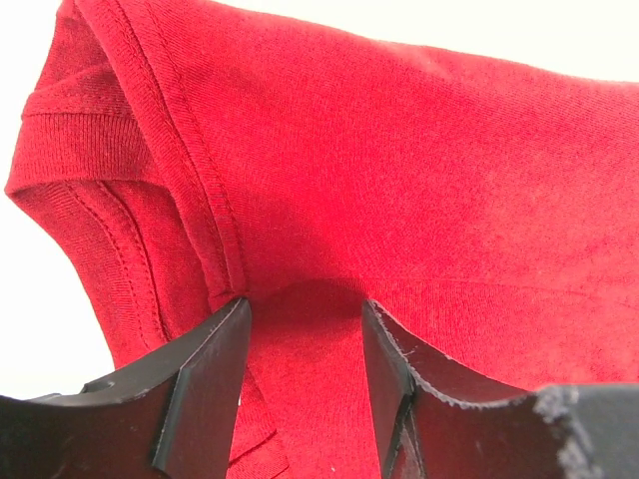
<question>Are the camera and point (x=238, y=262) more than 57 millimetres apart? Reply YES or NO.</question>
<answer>YES</answer>
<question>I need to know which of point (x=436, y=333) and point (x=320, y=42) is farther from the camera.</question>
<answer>Point (x=436, y=333)</answer>
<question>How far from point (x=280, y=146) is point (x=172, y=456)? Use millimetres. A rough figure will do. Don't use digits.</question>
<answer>Ninety millimetres</answer>
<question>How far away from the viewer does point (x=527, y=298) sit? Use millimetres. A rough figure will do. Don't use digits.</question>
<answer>One hundred sixty-seven millimetres</answer>
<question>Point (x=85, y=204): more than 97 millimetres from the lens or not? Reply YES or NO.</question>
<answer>YES</answer>
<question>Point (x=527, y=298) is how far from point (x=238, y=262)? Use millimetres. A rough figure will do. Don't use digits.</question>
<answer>One hundred twenty-three millimetres</answer>
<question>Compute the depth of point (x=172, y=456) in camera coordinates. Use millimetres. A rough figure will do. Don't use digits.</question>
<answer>Seventy-two millimetres</answer>
